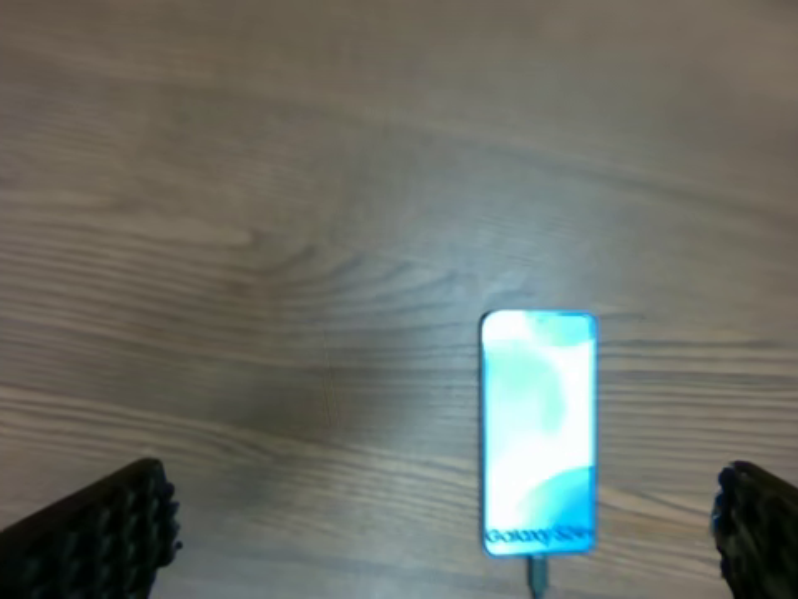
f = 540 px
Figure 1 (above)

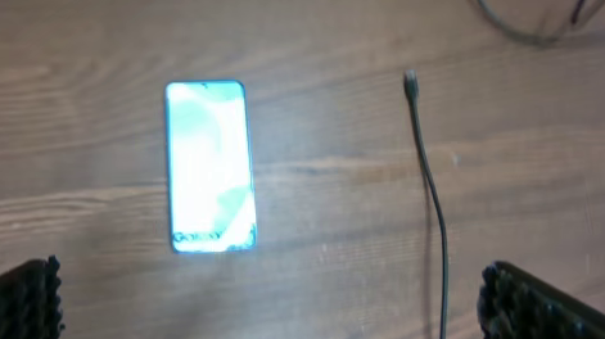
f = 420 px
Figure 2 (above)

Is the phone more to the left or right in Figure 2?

Left.

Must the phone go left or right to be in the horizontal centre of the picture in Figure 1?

Left.

